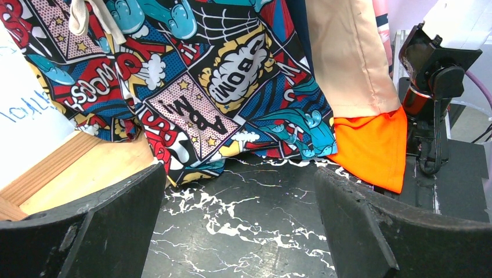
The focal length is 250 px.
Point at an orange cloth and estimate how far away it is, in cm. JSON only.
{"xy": [371, 145], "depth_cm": 40.4}
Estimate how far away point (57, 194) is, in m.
0.460
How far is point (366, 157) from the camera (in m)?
0.393
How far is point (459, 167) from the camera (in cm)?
35.9
